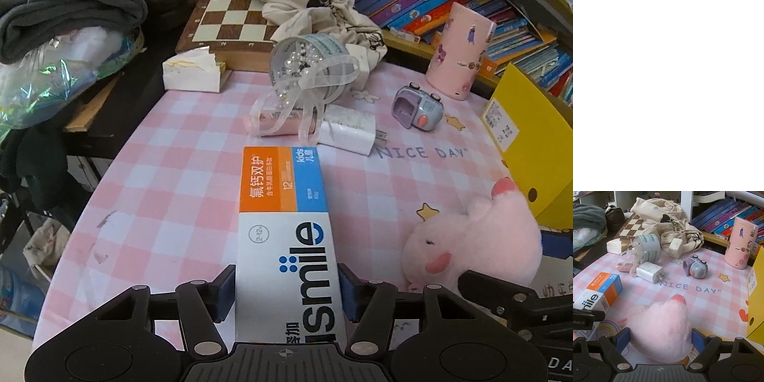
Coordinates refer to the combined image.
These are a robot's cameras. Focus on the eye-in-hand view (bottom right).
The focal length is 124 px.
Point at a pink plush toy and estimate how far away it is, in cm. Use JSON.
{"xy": [662, 325], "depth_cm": 12.0}
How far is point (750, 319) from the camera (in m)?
0.201
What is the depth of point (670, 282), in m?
0.288
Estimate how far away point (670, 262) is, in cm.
34.4
